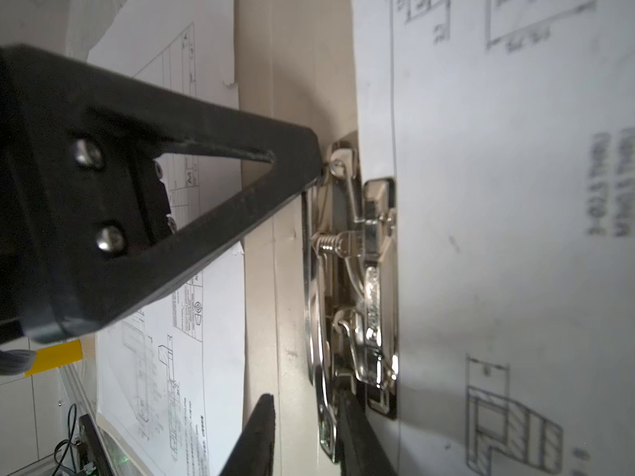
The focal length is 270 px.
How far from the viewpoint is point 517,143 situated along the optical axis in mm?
62

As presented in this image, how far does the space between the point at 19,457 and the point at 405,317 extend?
2.933ft

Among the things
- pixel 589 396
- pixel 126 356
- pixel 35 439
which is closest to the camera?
pixel 589 396

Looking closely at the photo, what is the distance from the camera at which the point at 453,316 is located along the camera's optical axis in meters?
0.070

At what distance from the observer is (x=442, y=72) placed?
7.2 cm

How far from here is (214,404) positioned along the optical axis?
147mm

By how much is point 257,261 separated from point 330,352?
0.050 metres

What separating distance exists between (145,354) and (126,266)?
0.177 meters

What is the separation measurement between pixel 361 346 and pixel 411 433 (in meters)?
0.027

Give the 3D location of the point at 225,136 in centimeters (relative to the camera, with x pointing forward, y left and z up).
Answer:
(8.3, 2.9, 2.9)

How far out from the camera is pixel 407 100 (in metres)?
0.076

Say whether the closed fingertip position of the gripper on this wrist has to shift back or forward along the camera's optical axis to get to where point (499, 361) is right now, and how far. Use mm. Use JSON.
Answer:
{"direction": "back", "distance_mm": 27}

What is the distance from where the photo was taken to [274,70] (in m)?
0.110

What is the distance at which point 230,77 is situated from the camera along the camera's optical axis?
4.97 inches

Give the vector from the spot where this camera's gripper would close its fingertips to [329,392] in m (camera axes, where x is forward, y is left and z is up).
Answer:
(0.001, -0.009, 0.004)

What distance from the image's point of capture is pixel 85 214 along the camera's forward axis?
6.7cm

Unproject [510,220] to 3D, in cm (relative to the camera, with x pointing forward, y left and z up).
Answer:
(6.3, -4.4, 0.4)

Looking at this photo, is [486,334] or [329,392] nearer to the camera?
[486,334]

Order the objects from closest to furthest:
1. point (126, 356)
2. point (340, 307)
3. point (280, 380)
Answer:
point (340, 307)
point (280, 380)
point (126, 356)

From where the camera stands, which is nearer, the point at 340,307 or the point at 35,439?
the point at 340,307

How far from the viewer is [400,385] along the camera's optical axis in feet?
0.259

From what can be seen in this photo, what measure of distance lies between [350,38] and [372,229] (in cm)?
5.8

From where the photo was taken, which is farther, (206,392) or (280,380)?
(206,392)

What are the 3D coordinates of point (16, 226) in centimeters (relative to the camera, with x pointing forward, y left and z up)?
(6.1, 7.2, 0.3)

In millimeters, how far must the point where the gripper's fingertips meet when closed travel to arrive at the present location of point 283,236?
58

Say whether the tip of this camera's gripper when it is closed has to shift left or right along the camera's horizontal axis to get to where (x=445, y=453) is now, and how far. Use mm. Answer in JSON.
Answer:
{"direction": "right", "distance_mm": 40}

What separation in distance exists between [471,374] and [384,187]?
51 millimetres
